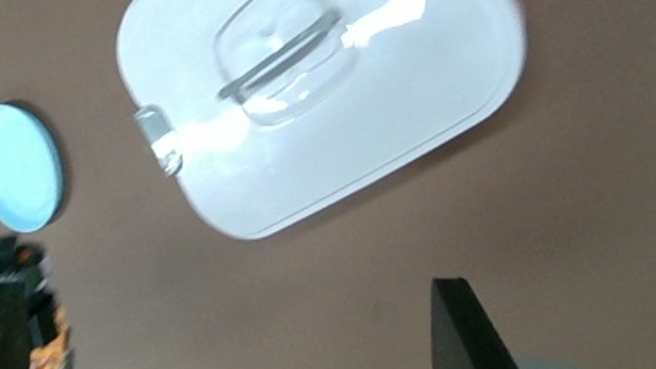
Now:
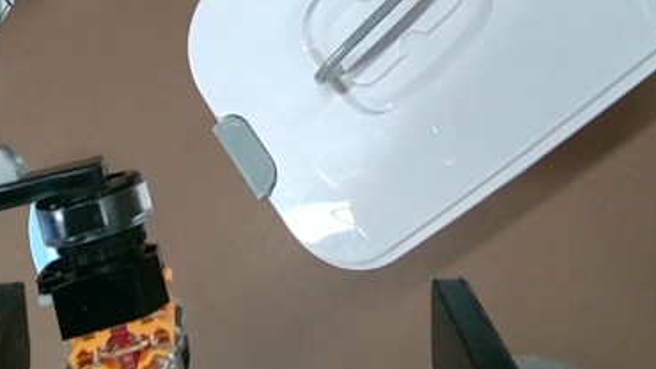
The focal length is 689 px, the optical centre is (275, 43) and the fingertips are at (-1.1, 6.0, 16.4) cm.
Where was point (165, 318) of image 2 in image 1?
[57, 345]
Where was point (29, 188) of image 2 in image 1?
out of view
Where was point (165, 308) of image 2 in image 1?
[57, 338]
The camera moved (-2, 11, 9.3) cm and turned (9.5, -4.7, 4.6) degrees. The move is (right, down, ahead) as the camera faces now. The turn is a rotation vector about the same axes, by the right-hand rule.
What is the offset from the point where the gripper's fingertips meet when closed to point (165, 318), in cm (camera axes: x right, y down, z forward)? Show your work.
Match in image 1: (57, 345)
Lens distortion: small
Without the rotation = (57, 345) rotated by (-9.5, 4.7, -4.6) degrees = (132, 501)
Shift in y = 501 - 318 = 183 px
Pixels from centre = 501 - 43 = 458 px
Depth = (focal length * move down - pixels from centre * move ahead) / shift = (689 * 11 - 458 * 9.3) / 183 = (7579 - 4259.4) / 183 = 3319.6 / 183 = 18.1 cm
Right of the camera = (x - centre x) * depth / focal length = (165 - 275) * 18.1 / 689 = -2.9 cm
Down from the camera = (y - centre y) * depth / focal length = (318 - 43) * 18.1 / 689 = 7.2 cm
Offset = (right, down, depth) - fingertips = (-2.9, 7.2, 18.1) - (-1.1, 6.0, 16.4) = (-1.8, 1.2, 1.7) cm
Would closing now pinch that exact spot? no
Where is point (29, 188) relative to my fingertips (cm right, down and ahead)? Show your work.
Match in image 1: out of view, so can't triangulate
Depth ≈ 18.8 cm
Right of the camera = (x - centre x) * depth / focal length = (29 - 275) * 18.8 / 689 = -6.7 cm
Down from the camera = (y - centre y) * depth / focal length = (188 - 43) * 18.8 / 689 = 4.0 cm
Offset = (right, down, depth) - fingertips = (-6.7, 4.0, 18.8) - (-1.1, 6.0, 16.4) = (-5.6, -2.0, 2.4) cm
Would closing now pinch that exact spot? no
